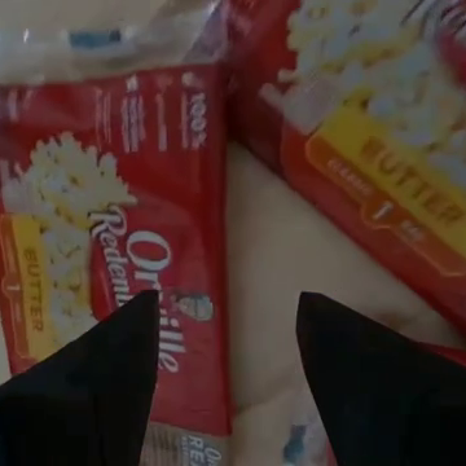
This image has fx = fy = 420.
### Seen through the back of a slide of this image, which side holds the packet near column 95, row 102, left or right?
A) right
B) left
A

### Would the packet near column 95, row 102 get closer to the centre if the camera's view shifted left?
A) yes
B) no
A

